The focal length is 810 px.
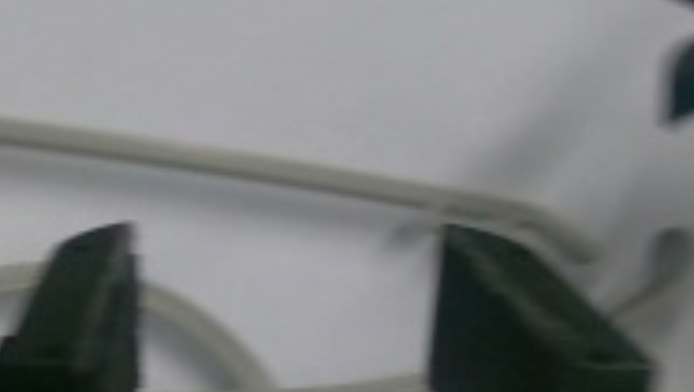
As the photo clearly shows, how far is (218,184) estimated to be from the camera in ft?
0.982

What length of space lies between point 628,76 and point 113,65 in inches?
9.95

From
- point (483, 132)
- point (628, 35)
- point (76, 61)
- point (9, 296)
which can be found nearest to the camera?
point (9, 296)

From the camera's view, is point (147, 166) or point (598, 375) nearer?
point (598, 375)

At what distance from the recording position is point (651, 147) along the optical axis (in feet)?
1.283

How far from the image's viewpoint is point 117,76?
0.325 m

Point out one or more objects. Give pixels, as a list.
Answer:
- hanger (42,143)

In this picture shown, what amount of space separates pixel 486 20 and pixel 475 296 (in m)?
0.357

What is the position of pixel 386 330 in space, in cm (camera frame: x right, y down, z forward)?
(1.2, 4.5, 27.5)

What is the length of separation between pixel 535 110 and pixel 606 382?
0.324m

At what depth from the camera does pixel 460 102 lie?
0.377 metres

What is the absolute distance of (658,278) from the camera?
310mm

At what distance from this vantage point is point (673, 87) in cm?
25.0

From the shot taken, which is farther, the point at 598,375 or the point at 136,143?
the point at 136,143

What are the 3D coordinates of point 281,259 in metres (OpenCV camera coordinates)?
(-0.023, 0.022, 0.283)

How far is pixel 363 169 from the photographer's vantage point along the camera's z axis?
32.8 centimetres

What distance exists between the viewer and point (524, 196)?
34.4 centimetres

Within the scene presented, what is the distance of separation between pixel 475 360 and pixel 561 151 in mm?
293
